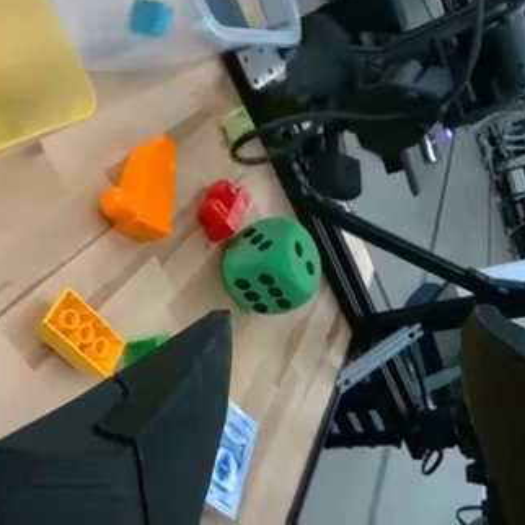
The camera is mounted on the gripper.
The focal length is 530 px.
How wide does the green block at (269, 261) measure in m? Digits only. 0.105
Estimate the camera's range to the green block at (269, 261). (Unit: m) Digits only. 0.525
